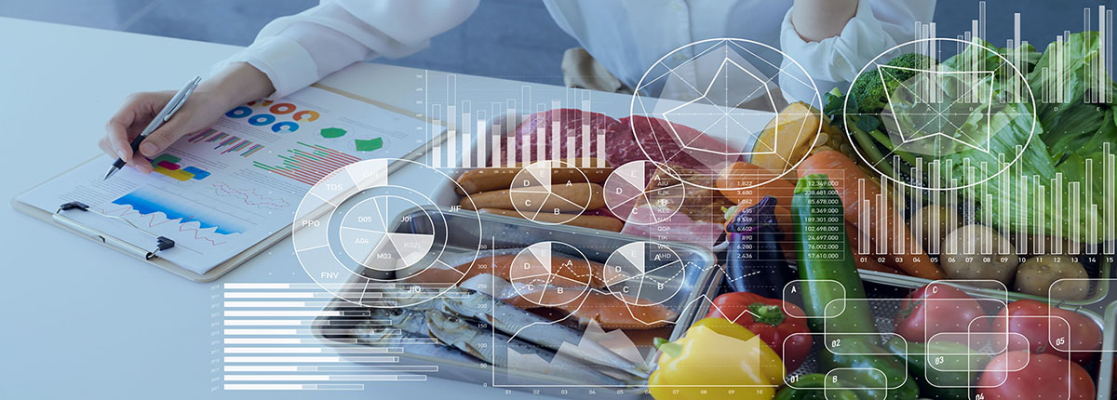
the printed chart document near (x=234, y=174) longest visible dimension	13.9 inches
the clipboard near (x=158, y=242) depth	32.1 inches
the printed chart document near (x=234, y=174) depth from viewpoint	35.8 inches
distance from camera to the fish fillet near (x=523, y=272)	29.5 inches
